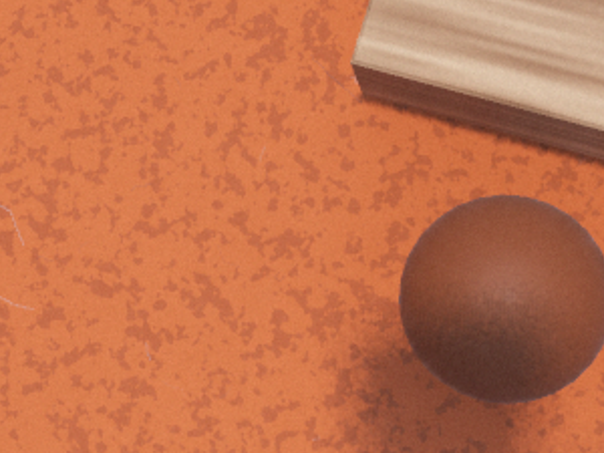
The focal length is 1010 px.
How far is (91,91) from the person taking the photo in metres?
0.249

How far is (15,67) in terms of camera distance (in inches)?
9.94

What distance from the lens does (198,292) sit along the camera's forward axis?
0.789ft

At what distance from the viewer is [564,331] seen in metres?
0.190

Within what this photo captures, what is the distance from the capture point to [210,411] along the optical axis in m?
0.238

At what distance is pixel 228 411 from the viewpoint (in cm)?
23.7

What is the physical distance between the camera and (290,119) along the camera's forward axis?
0.241 meters

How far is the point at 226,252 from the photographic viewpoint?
9.46 inches

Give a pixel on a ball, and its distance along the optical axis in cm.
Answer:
(506, 298), 18.8 cm
